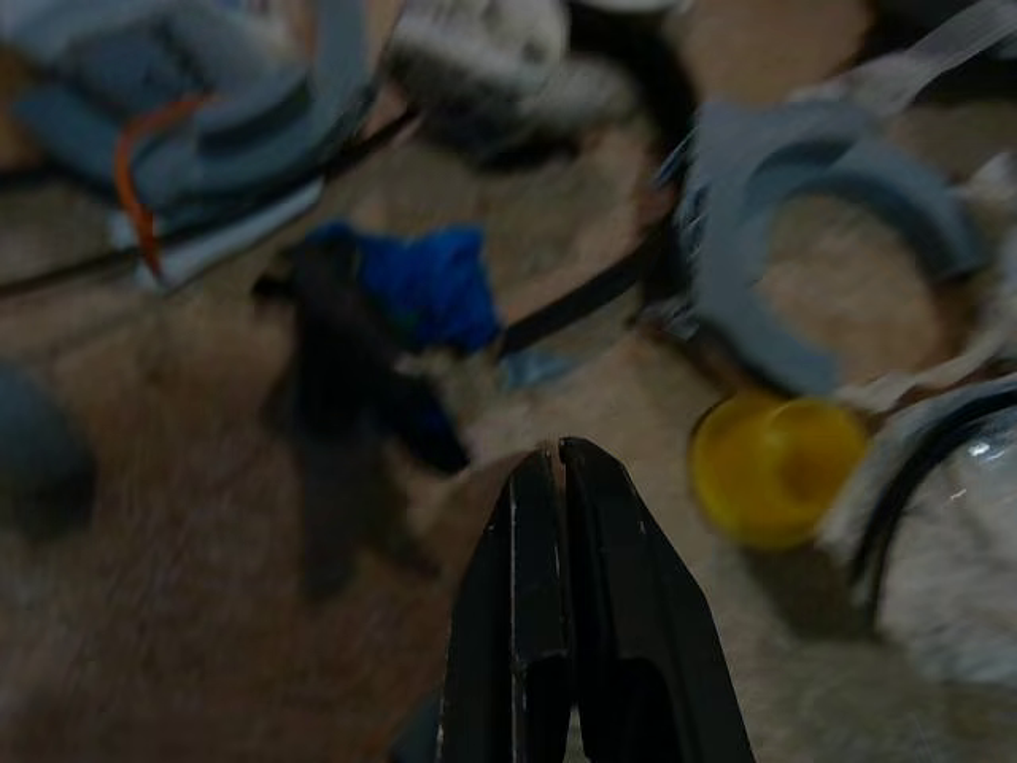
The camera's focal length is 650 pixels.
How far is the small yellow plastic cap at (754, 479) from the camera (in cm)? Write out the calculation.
True size ≈ 2.8 cm
Edge pixels: (723, 531), (804, 400)
Apparent size = √((804 − 723)² + (531 − 400)²) = 154 px
Distance = focal length × true size ÷ apparent size = 650 × 2.8 ÷ 154 = 11.8 cm
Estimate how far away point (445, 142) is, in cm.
12.9
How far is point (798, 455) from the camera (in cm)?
11.8
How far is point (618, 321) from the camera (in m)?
0.127
